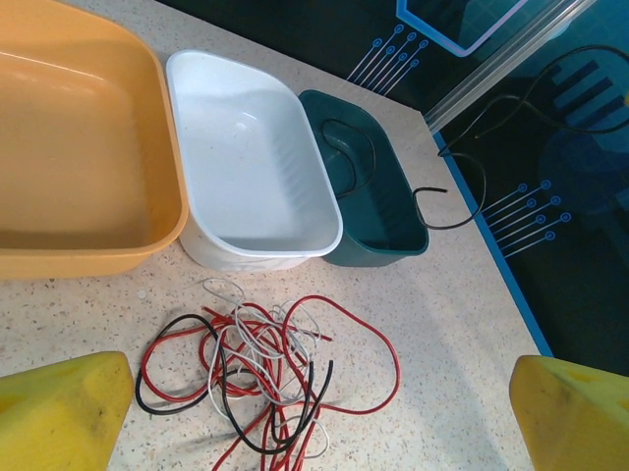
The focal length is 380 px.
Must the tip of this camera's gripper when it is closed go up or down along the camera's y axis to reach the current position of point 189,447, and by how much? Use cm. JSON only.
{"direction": "down", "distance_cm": 12.2}

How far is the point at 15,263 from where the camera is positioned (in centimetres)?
22.6

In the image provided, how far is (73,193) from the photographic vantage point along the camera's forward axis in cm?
31.6

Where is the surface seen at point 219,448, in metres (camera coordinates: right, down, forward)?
(-0.072, 0.164, 0.290)

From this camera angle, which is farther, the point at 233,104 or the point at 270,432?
the point at 233,104

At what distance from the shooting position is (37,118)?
32.9 cm

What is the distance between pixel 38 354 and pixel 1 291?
0.167 ft

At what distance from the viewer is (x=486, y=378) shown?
20.98 inches

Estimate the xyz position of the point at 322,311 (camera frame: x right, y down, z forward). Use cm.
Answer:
(0.9, 8.4, 41.8)

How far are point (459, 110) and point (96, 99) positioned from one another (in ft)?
2.48

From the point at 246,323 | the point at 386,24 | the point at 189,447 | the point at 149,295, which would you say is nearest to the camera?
the point at 189,447

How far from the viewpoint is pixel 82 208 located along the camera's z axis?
31.5cm

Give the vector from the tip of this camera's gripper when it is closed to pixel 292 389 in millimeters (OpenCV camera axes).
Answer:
(-22, 108, 259)

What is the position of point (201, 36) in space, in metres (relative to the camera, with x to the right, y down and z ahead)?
(-0.158, -0.278, 0.532)

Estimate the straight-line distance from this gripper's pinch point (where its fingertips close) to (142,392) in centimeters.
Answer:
23.9

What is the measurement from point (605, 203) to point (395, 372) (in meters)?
0.52

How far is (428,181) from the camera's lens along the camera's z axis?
0.73m

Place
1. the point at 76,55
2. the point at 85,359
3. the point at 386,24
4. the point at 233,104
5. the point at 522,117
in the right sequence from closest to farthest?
the point at 85,359
the point at 76,55
the point at 233,104
the point at 386,24
the point at 522,117

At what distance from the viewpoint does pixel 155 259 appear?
1.098 ft

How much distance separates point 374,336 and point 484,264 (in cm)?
35.5

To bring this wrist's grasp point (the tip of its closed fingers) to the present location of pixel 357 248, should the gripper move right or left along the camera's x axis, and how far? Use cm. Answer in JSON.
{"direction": "right", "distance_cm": 4.5}

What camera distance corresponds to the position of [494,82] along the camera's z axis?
0.81 metres

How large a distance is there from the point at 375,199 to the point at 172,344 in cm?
35.7

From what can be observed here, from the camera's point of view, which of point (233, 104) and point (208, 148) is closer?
point (208, 148)

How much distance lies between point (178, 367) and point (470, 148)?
786 millimetres

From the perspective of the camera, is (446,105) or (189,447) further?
(446,105)

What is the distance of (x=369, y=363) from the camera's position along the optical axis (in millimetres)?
421
